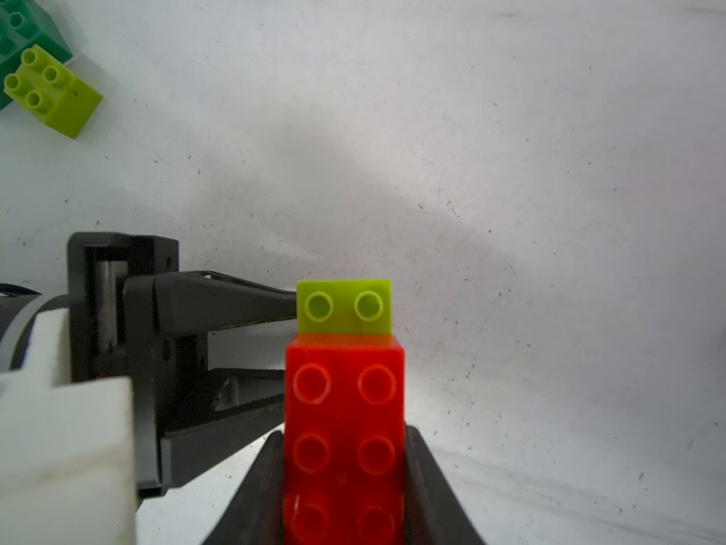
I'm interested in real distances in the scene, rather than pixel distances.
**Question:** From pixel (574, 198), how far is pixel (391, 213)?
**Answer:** 0.106 metres.

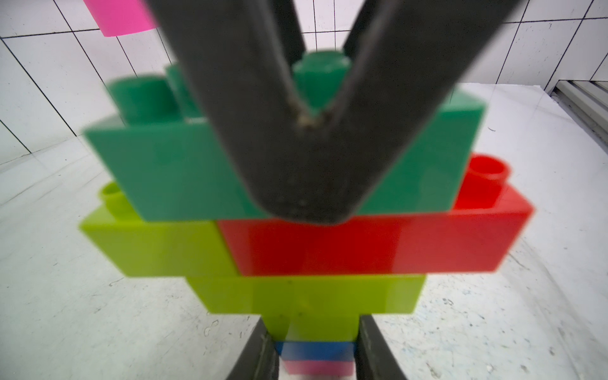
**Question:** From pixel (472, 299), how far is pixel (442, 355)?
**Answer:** 0.036 metres.

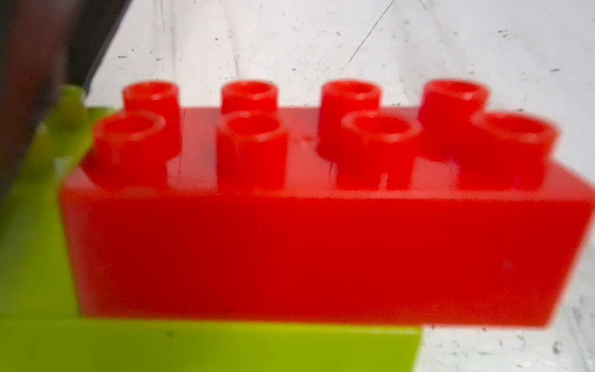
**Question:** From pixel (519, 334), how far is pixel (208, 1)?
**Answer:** 0.186 metres.

